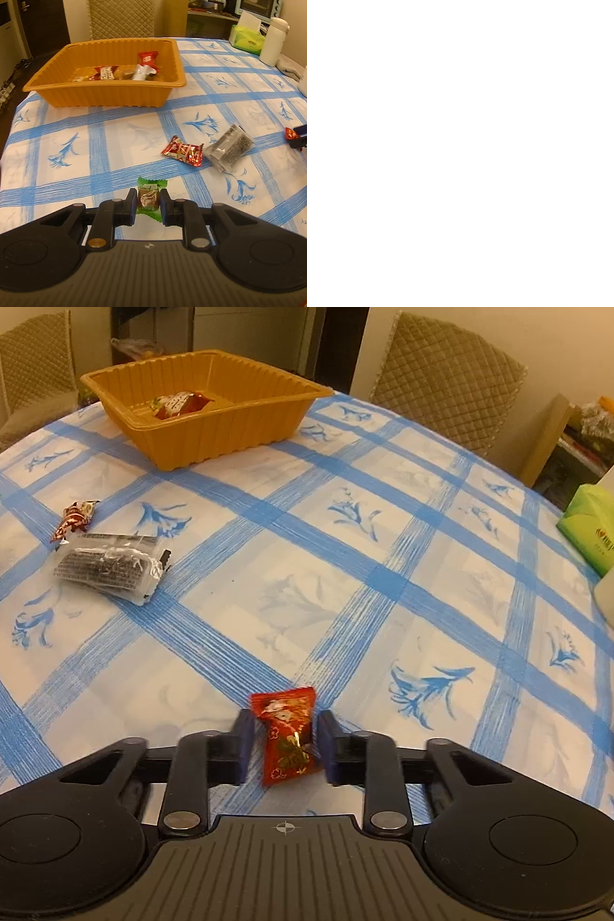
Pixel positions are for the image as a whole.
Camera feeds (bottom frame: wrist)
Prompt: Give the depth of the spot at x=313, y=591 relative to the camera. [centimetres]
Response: 23.2 centimeters.

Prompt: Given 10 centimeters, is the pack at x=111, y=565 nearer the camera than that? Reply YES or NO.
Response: NO.

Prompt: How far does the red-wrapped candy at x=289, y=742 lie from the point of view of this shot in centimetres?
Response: 14.1 centimeters.

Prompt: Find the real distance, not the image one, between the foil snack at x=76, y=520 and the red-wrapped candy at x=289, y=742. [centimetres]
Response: 22.1 centimeters.

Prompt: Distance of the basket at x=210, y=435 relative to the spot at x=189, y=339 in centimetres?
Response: 216.8 centimeters.

